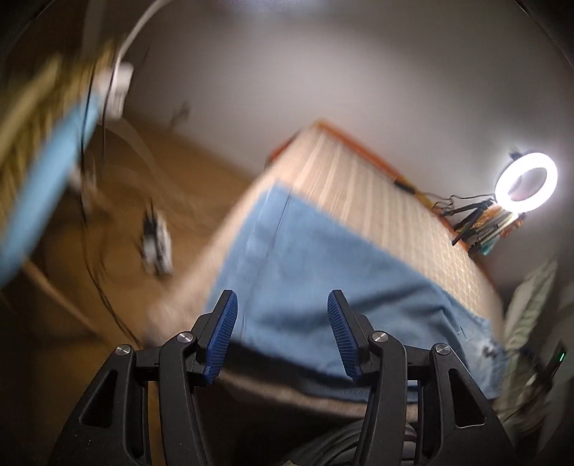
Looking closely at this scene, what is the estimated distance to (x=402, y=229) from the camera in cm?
41.9

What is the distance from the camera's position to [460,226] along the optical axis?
56.3 centimetres

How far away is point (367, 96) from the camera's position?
0.45 m

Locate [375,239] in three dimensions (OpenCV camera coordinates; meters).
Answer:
(0.161, 0.002, 0.361)

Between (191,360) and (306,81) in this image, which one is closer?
(191,360)

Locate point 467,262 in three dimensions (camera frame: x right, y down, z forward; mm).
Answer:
(623, 82, 546)

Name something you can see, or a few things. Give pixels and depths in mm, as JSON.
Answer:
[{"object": "beige striped table", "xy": [377, 194], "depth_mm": 445}]

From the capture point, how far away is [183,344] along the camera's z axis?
0.07m

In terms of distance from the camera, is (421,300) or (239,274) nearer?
(239,274)

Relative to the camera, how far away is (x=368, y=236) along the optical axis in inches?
14.03

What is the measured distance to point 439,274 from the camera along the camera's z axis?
1.344ft

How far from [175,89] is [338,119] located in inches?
21.41

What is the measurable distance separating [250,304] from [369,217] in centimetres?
27.6

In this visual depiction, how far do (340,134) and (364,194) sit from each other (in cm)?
22.6

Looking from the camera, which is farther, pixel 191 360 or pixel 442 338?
pixel 442 338

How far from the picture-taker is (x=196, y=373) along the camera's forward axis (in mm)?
61

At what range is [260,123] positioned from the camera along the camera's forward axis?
1.986 ft

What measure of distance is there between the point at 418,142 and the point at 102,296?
92.7 cm
